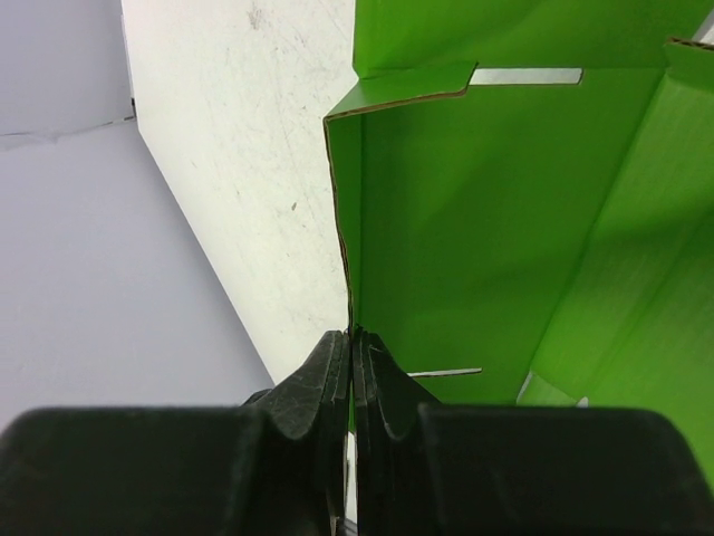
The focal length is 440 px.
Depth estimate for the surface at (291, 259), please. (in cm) Somewhere near 39.0 cm.
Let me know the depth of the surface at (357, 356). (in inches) Roughly 4.2 in from the viewpoint.
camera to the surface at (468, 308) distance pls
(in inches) Its depth is about 6.6 in.
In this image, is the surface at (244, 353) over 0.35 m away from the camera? yes
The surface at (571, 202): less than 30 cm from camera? yes
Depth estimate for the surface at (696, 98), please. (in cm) 10.8 cm or so.
